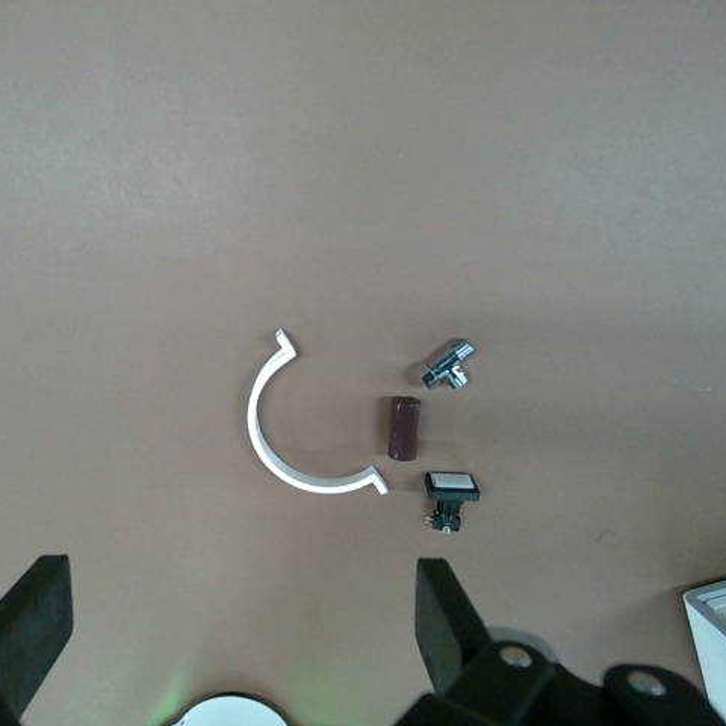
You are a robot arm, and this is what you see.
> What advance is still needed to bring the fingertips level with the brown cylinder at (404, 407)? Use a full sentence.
Counting only the direction the gripper points, the brown cylinder at (404, 407) is ahead of the jaw tips by 16.4 inches.
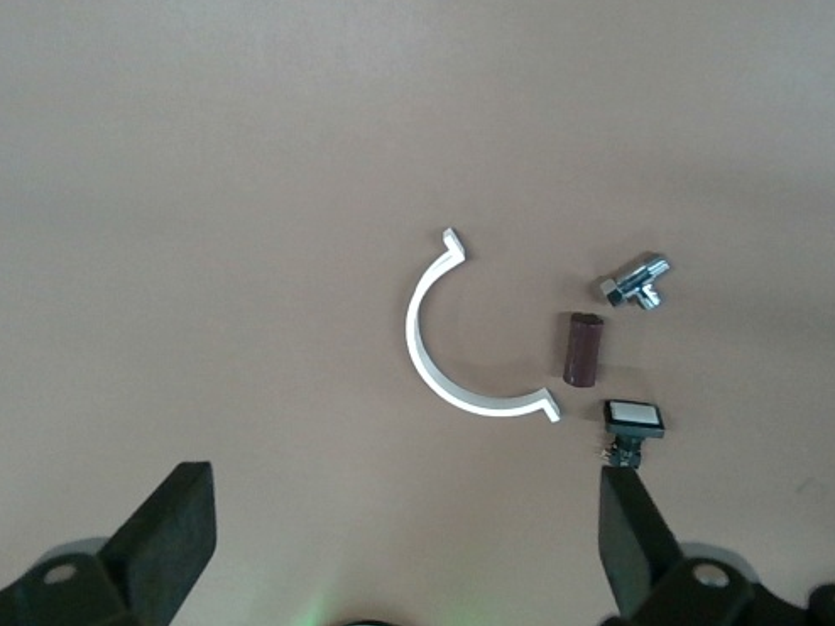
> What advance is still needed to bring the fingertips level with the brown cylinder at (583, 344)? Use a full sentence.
Counting only the direction the gripper points, the brown cylinder at (583, 344) is ahead of the jaw tips by 15.8 inches.
